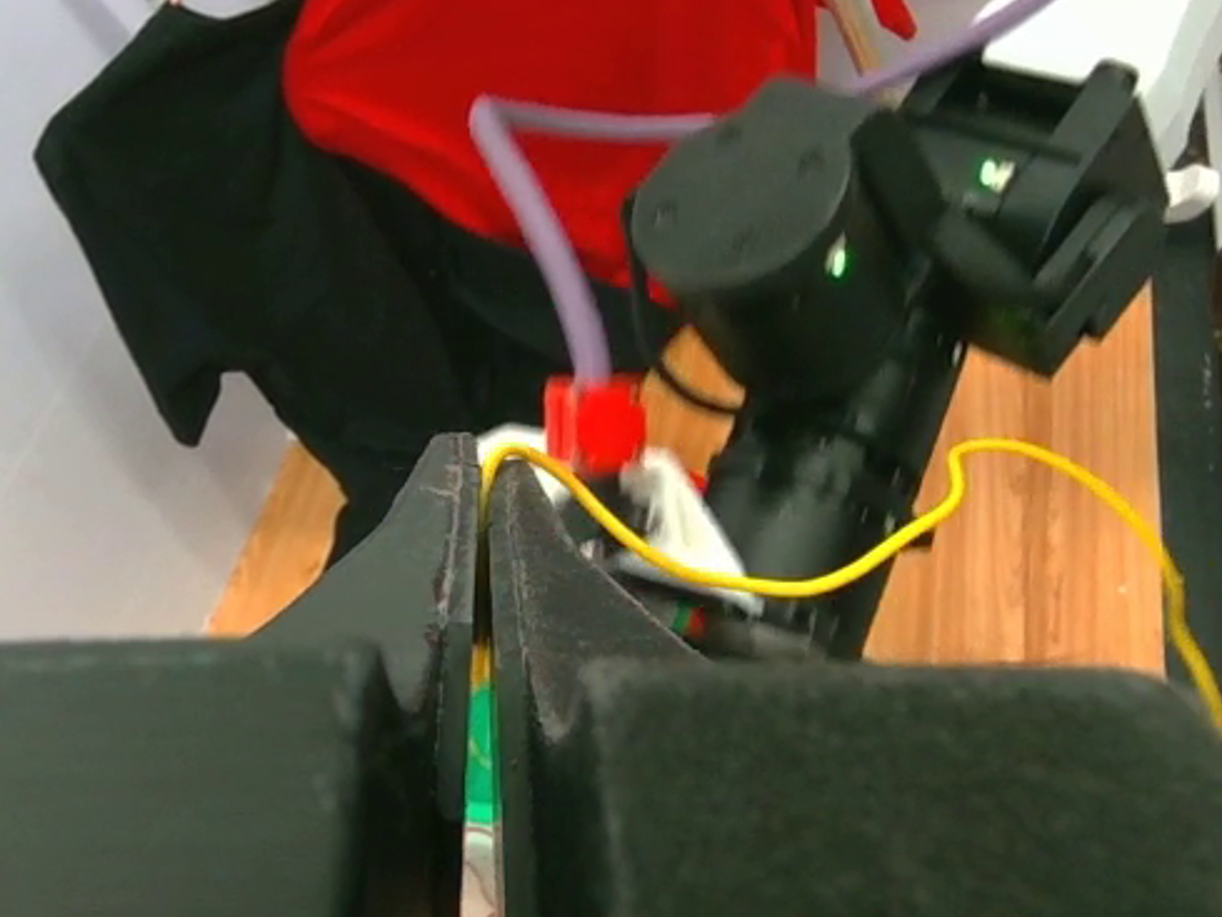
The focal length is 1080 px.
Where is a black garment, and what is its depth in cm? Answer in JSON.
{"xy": [281, 276], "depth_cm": 77.6}
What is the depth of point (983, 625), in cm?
63.4
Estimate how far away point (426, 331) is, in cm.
85.0
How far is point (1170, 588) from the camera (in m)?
0.593
